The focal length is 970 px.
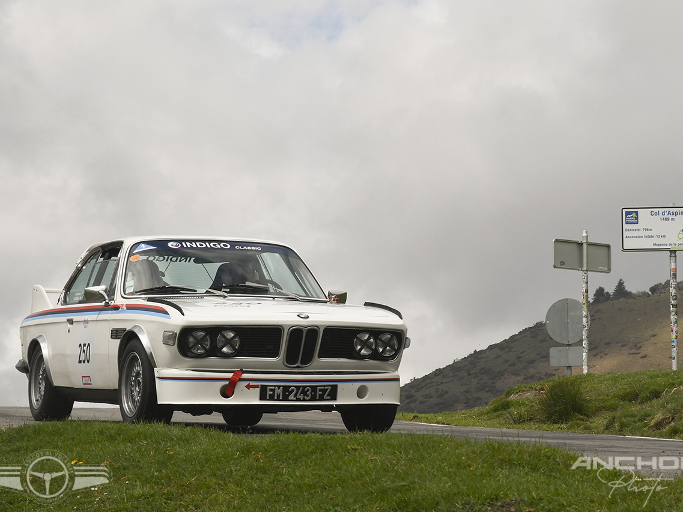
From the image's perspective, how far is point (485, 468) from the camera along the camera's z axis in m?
6.11

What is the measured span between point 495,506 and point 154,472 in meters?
2.77

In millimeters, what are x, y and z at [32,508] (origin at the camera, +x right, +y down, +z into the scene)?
(-2268, 1855, 7105)

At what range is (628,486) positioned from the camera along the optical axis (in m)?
5.63

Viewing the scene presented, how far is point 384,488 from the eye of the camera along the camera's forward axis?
19.5 feet

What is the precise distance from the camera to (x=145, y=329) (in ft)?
28.7

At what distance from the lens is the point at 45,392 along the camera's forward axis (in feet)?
36.9

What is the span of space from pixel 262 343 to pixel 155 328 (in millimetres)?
965

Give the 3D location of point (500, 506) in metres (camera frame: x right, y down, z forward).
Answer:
(0.88, 1.39, 5.35)

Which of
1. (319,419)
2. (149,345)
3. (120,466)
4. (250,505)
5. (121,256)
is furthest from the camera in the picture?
(319,419)

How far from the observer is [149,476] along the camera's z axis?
698 cm

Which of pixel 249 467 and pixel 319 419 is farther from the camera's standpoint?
pixel 319 419

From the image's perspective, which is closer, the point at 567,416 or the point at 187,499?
the point at 187,499

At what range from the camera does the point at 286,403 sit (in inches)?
337

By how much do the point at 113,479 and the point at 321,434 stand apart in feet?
5.91

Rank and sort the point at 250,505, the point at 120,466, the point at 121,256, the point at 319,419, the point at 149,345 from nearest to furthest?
the point at 250,505 → the point at 120,466 → the point at 149,345 → the point at 121,256 → the point at 319,419

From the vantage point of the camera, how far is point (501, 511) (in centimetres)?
530

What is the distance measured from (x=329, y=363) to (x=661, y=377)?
10.3 meters

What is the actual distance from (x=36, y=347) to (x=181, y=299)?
3.39 m

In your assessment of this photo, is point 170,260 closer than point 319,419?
Yes

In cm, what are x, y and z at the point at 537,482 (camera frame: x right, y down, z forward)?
(116, 134, 573)

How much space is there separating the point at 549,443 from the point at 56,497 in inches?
152

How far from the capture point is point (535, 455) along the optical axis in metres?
6.40
